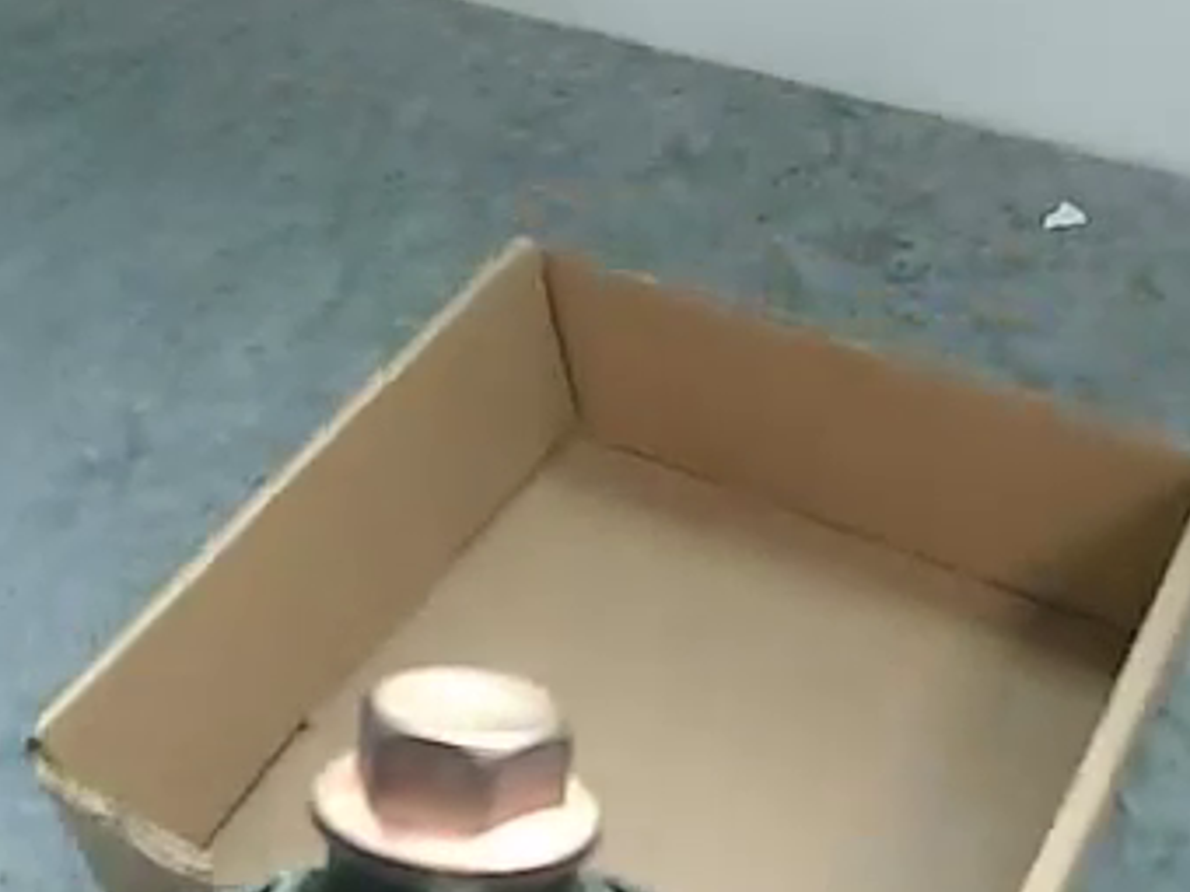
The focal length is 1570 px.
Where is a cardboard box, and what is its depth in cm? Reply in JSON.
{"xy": [855, 606], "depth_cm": 32.3}
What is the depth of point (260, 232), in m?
0.434
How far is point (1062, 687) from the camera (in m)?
0.306
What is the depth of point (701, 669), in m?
0.316
